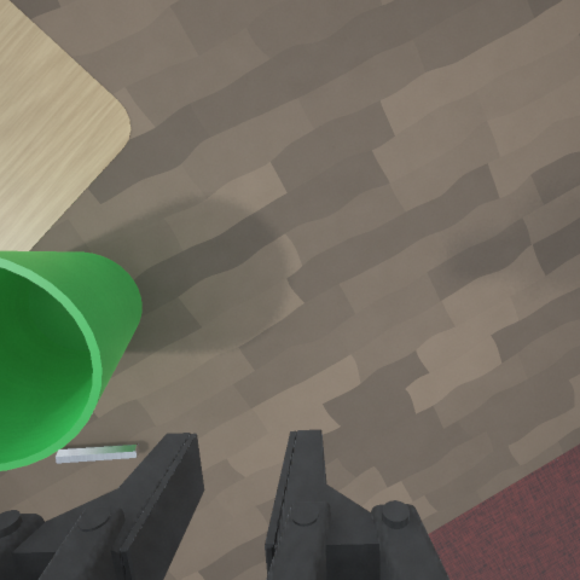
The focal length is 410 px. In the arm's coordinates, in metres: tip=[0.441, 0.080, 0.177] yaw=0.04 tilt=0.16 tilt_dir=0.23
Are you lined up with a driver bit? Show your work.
Driver bit: pixel (97, 453)
Where the gripper would land: (266, 304)
Error right in the picture ≈ -0.100 m
Error up in the picture ≈ -0.080 m
Picture right, in the arm's axes = (cos(yaw), sin(yaw)) = (cos(0.04), sin(0.04)) = (0.999, 0.040)
Picture up, in the arm's axes = (-sin(yaw), cos(yaw)) = (-0.040, 0.999)
Move = error right * picture right + error up * picture up = -0.100 * (0.999, 0.040) + (-0.080) * (-0.040, 0.999) = (-0.097, -0.084) m
Target = tip + move = (0.441, 0.080) + (-0.097, -0.084) = (0.344, -0.004) m
Length of the move = sqrt((-0.097)^2 + (-0.084)^2) = 0.128 m
Lined up (within 0.02 m)? 0.128 >= 0.02, so no
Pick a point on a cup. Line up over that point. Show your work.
Cup: pixel (39, 349)
Where the gripper would land: (266, 304)
Error right in the picture ≈ -0.114 m
Error up in the picture ≈ -0.012 m
Picture right, in the arm's axes = (cos(yaw), sin(yaw)) = (cos(0.04), sin(0.04)) = (0.999, 0.040)
Picture up, in the arm's axes = (-sin(yaw), cos(yaw)) = (-0.040, 0.999)
Move = error right * picture right + error up * picture up = -0.114 * (0.999, 0.040) + (-0.012) * (-0.040, 0.999) = (-0.113, -0.017) m
Target = tip + move = (0.441, 0.080) + (-0.113, -0.017) = (0.328, 0.063) m
Length of the move = sqrt((-0.113)^2 + (-0.017)^2) = 0.114 m
Already lined up (within 0.02 m)? 0.114 >= 0.02, so no
